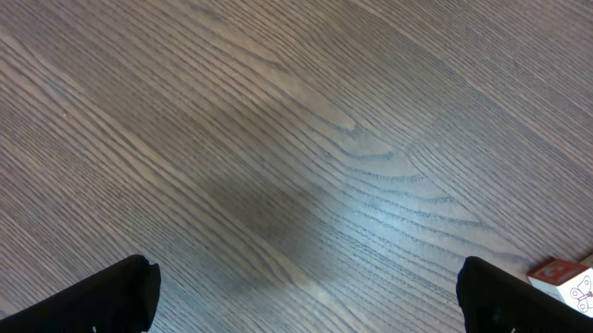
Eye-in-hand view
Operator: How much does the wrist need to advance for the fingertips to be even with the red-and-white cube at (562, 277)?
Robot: I'd say 94mm.
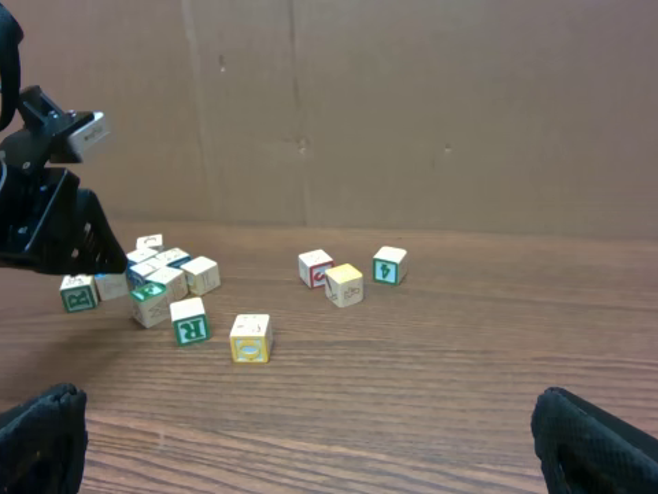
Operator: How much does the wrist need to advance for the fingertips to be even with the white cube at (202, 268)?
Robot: I'd say 357mm.
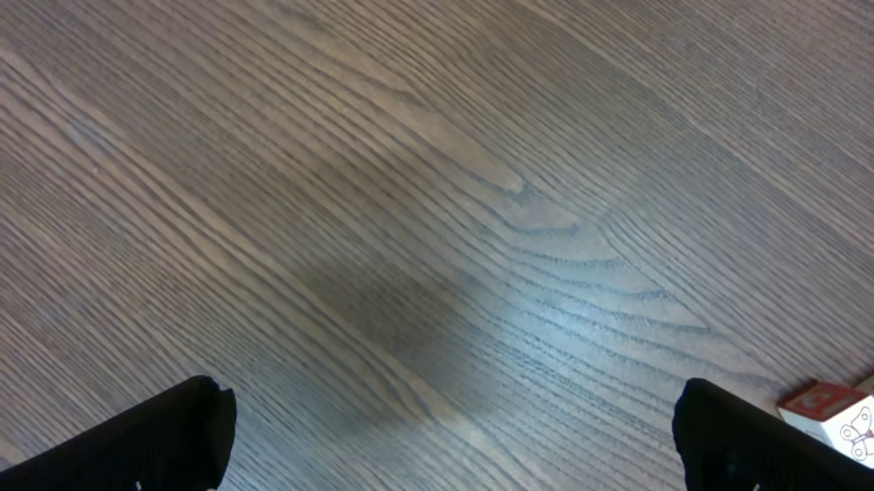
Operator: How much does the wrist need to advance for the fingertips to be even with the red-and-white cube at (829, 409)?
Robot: I'd say 93mm.
